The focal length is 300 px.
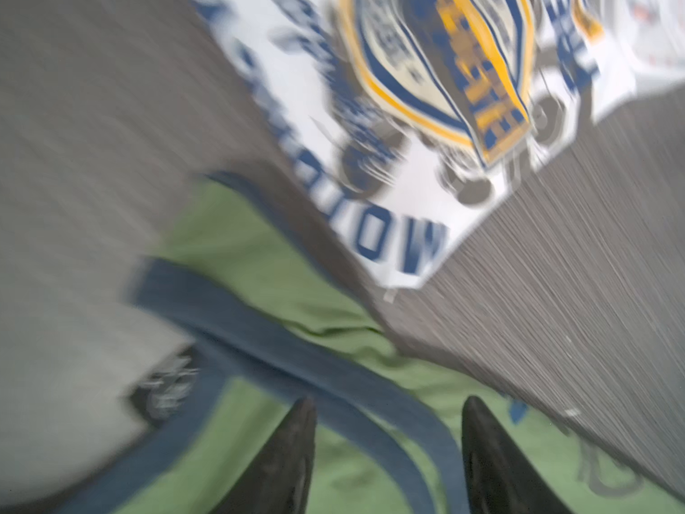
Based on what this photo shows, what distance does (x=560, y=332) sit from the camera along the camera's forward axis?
0.22m

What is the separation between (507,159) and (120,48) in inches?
8.24

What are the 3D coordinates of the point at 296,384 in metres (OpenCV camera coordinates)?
(-0.023, 0.064, 0.170)

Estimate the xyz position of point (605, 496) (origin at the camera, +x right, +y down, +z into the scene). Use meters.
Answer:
(0.228, 0.194, 0.240)

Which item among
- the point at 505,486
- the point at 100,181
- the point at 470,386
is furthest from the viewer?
the point at 470,386

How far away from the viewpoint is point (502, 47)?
0.17 m

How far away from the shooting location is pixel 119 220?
0.15 meters

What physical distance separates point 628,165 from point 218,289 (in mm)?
334

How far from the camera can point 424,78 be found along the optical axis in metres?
0.16

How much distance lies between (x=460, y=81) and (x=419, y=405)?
18.5cm

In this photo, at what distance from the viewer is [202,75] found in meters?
0.16

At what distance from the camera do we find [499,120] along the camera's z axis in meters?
0.17

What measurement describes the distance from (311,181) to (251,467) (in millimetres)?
123

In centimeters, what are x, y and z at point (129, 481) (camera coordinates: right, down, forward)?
(-9.8, 9.8, 15.8)

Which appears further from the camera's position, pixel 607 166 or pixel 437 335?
pixel 607 166

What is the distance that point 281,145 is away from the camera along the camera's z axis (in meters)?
0.17

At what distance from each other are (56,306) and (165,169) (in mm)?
71

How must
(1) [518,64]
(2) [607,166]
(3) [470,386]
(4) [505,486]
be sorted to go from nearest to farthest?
(4) [505,486] < (1) [518,64] < (3) [470,386] < (2) [607,166]

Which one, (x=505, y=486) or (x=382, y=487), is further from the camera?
(x=382, y=487)

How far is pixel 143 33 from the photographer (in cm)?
15.1

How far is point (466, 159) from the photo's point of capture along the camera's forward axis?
17.0cm

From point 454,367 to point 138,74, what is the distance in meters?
0.23

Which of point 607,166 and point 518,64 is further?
point 607,166
